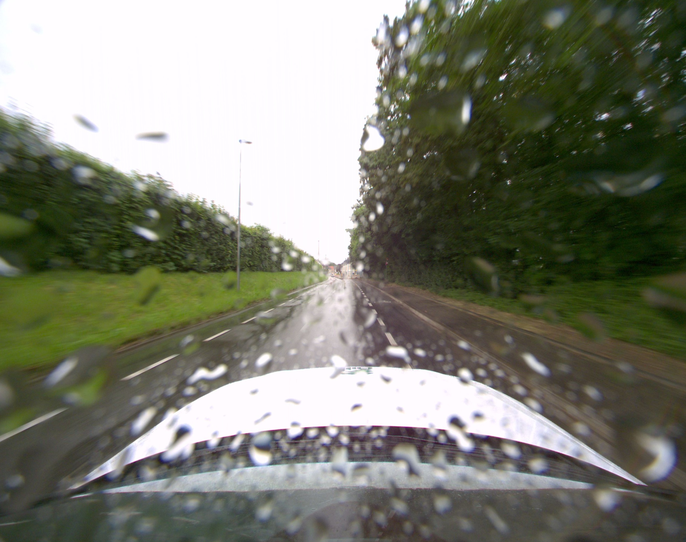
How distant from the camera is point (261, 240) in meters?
22.8

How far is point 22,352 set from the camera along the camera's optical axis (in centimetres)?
398

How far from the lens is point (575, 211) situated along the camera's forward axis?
5.12 m

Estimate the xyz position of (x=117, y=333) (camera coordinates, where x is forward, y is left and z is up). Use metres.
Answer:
(5.35, 4.81, -1.31)

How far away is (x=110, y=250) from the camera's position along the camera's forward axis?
28.9 ft

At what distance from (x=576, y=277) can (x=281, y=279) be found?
20.1 meters

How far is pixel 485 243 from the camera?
8.67 metres

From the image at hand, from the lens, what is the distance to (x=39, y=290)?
18.4 feet

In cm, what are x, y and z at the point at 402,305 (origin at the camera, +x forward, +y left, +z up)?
(1121, -239, -153)

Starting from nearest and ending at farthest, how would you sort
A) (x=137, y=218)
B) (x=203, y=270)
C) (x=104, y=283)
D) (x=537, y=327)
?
(x=537, y=327), (x=104, y=283), (x=137, y=218), (x=203, y=270)

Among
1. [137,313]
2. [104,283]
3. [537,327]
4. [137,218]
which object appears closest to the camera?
[537,327]

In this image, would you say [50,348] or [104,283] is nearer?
[50,348]

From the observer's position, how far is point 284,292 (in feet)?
60.8

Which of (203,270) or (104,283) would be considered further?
(203,270)

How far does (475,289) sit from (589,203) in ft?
18.4

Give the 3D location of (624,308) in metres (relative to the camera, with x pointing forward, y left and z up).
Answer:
(4.59, -4.95, -0.68)

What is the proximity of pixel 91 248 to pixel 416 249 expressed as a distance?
1424 cm

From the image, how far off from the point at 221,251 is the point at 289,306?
7247mm

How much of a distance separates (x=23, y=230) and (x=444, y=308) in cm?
1199

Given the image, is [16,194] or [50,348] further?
[16,194]

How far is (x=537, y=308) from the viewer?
6844 millimetres

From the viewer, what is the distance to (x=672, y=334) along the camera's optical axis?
371 centimetres

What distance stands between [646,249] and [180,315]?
1107cm
